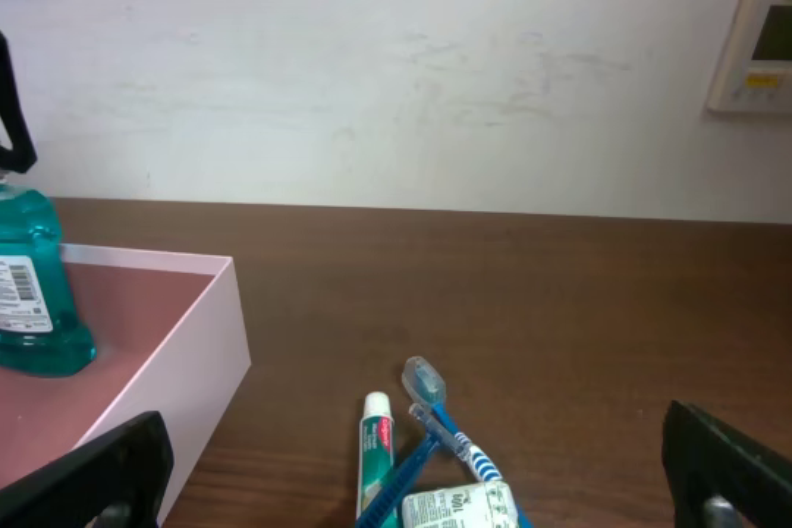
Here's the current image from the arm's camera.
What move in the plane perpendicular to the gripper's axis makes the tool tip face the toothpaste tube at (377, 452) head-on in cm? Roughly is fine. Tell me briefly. 1 centimeter to the left and 14 centimeters down.
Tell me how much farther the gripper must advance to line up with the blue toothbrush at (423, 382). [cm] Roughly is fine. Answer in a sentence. The blue toothbrush at (423, 382) is 19 centimeters ahead.
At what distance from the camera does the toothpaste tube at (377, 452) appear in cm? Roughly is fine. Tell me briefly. Estimated at 27 centimeters.
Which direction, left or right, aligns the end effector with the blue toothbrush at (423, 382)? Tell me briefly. From what I can see, right.
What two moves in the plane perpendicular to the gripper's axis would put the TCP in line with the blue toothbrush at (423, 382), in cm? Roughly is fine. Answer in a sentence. It's 2 centimeters right and 14 centimeters down.
